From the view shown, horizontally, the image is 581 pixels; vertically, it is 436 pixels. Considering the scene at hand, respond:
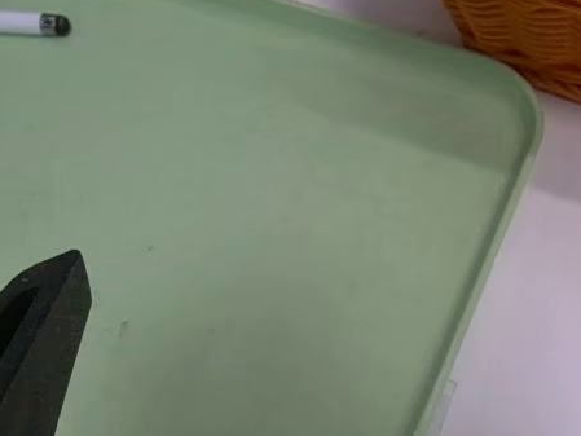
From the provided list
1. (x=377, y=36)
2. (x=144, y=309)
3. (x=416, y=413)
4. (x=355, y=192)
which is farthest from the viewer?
(x=377, y=36)

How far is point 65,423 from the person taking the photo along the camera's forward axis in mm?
271

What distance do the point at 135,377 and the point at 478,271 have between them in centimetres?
12.3

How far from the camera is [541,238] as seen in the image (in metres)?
0.30

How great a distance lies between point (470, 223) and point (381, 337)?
0.185 feet

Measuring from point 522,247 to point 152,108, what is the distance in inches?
6.10

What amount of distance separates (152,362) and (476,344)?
0.358 ft

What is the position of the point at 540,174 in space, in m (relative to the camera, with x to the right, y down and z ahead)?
(0.094, -0.016, 0.315)

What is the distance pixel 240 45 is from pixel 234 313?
0.13 meters

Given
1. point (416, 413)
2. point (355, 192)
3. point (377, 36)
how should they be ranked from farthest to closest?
point (377, 36) > point (355, 192) > point (416, 413)

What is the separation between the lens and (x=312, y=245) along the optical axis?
302mm

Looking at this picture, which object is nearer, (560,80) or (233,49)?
(560,80)

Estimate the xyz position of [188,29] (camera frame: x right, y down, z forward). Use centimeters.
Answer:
(-4.2, -7.9, 36.8)

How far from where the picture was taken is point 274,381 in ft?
0.90

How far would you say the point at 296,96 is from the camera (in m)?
0.34

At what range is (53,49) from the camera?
0.37 metres

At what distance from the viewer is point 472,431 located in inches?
10.21

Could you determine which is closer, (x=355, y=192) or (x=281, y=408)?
(x=281, y=408)

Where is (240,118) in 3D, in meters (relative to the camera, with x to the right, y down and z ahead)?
(-0.019, -0.038, 0.338)

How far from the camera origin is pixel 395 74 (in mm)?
345

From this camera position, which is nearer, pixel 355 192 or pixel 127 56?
pixel 355 192

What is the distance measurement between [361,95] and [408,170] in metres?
0.04

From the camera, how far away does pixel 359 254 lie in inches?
11.74
